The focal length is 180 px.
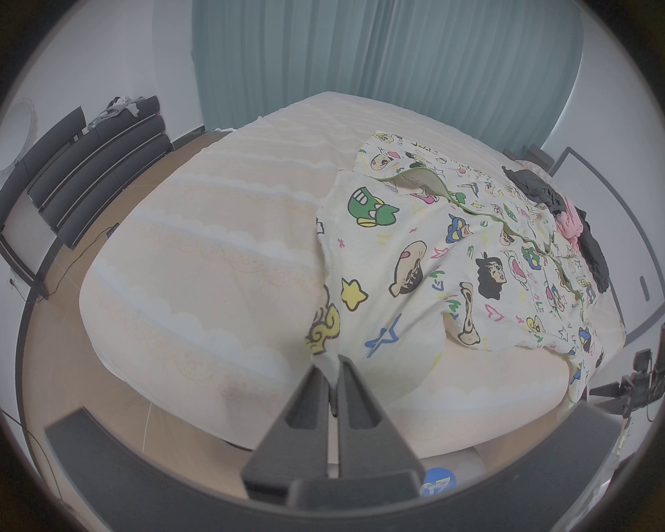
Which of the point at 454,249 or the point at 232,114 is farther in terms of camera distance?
the point at 232,114

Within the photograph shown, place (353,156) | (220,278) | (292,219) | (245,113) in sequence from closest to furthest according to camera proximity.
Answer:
(220,278)
(292,219)
(353,156)
(245,113)

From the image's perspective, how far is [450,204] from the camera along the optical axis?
181 mm

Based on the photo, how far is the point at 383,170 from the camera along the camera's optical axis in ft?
0.74

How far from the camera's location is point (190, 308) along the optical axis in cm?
10.0

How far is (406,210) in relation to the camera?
157 millimetres

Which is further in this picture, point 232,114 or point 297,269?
point 232,114

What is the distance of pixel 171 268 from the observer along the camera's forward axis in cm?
11.4

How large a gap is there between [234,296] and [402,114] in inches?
39.48

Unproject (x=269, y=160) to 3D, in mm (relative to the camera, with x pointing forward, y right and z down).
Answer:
(226, -88, -151)

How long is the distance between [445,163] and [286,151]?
328 mm

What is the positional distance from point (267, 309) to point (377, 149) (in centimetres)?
30.9

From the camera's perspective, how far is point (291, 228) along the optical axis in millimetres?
154

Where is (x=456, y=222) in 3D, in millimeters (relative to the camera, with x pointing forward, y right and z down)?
(161, 130, -45)

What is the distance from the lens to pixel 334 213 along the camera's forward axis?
0.15m

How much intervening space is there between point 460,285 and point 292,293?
11.8 centimetres

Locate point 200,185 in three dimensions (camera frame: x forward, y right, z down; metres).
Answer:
(0.180, -0.162, -0.099)

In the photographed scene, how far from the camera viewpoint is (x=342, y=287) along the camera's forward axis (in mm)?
116

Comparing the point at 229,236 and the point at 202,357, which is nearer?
the point at 202,357

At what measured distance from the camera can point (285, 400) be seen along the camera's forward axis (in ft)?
0.27

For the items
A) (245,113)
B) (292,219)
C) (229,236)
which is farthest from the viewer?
(245,113)

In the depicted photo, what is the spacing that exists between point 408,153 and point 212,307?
1.263 feet
